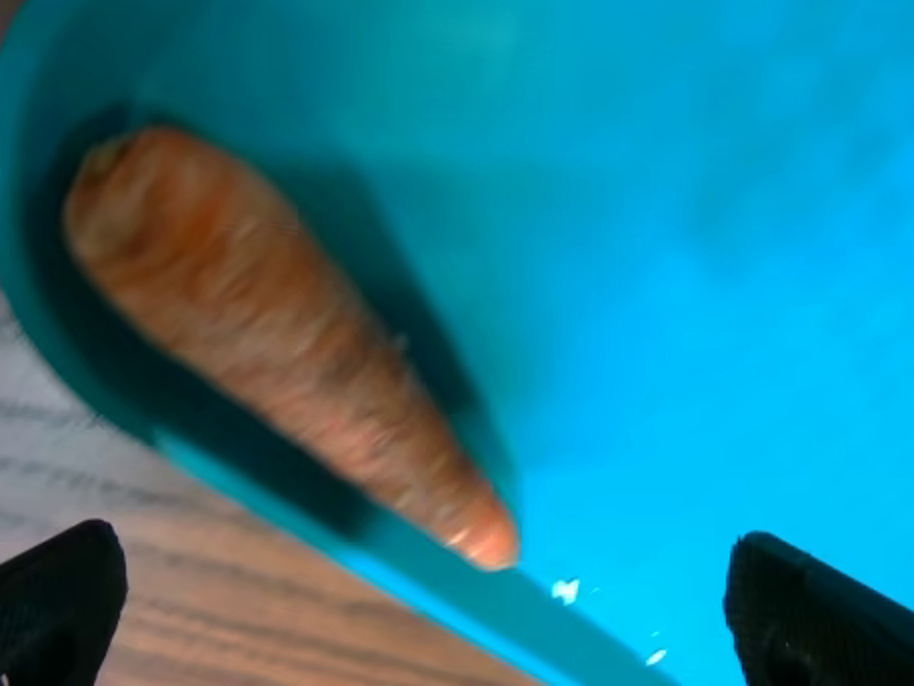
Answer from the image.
the carrot width across	24 mm
camera depth of the large teal tray	127 mm
line length the carrot @ (197, 253) to the large teal tray @ (677, 185)	92 mm
the carrot camera range	81 mm
